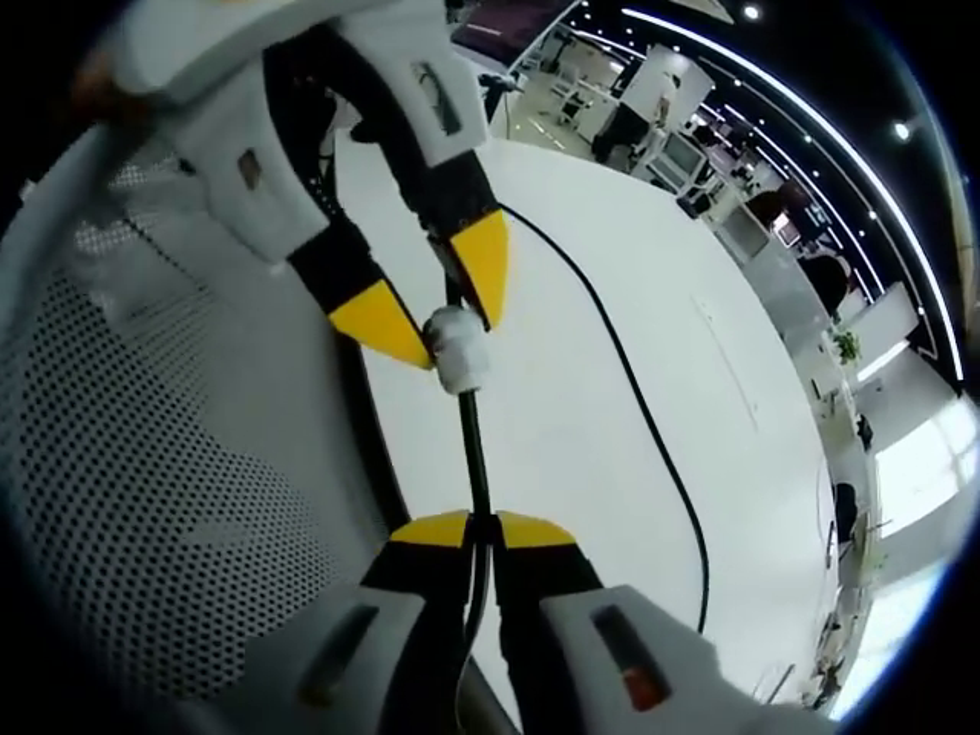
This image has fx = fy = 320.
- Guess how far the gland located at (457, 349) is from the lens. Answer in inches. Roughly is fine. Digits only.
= 4
